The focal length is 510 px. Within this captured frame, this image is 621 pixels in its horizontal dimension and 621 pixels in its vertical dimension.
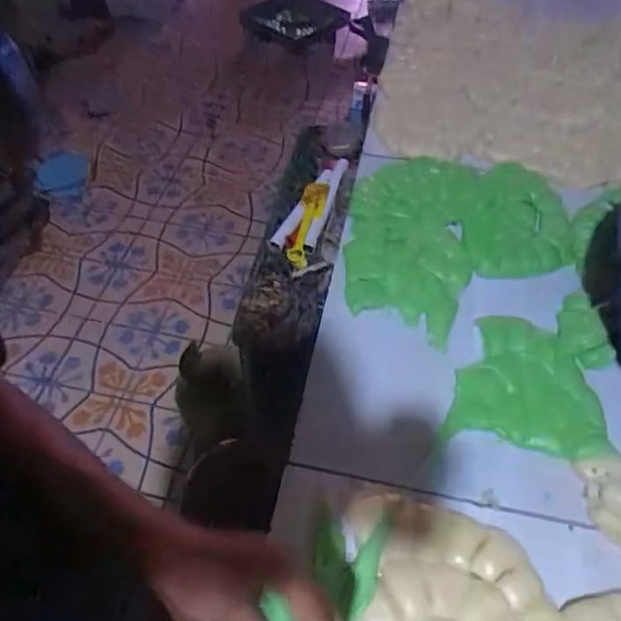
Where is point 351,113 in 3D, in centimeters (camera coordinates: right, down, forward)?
(15.3, -73.5, 189.8)

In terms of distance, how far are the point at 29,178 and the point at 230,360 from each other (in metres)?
1.41

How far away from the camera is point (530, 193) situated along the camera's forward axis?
70.4 cm

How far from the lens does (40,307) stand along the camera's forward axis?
1.79 meters

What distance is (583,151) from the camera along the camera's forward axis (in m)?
0.78

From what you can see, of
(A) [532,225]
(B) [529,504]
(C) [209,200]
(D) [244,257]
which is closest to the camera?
(B) [529,504]

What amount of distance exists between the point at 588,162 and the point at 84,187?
1.91 m

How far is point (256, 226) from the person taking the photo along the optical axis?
195.6 cm

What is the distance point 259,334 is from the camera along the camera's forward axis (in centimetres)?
78.5

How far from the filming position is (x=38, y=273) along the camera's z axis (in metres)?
1.92

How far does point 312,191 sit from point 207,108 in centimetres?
175.8

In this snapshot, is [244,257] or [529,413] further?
[244,257]

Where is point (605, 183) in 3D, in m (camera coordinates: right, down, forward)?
(0.432, -0.186, 0.743)

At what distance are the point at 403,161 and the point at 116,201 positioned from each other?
1.68 meters

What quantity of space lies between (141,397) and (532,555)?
1314 mm

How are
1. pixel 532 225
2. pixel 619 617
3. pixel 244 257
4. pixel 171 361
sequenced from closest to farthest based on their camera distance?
pixel 619 617, pixel 532 225, pixel 171 361, pixel 244 257

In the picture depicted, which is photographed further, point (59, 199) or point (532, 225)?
point (59, 199)

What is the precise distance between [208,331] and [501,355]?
128.8 cm

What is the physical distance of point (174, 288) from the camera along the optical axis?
6.001 ft

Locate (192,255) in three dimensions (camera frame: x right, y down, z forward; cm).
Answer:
(-44.5, -20.7, 190.8)

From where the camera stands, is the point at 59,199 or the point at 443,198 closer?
the point at 443,198

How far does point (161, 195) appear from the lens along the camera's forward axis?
218.8cm

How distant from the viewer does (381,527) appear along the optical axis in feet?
1.51
